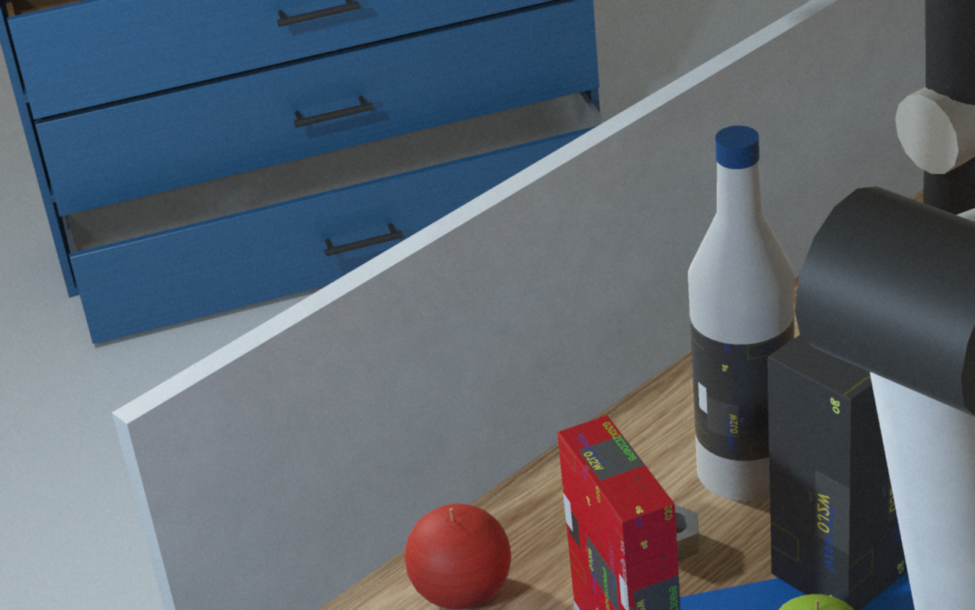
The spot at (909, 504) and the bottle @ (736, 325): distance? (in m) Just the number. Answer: 0.49
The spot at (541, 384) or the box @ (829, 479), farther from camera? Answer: spot at (541, 384)
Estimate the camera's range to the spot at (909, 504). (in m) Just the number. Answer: 0.95
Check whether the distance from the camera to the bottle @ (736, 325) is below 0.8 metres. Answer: nope
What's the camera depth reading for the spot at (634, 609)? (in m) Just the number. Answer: 1.31
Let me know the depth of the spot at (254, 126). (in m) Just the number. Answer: 2.91
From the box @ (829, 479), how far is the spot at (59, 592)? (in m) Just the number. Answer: 1.42
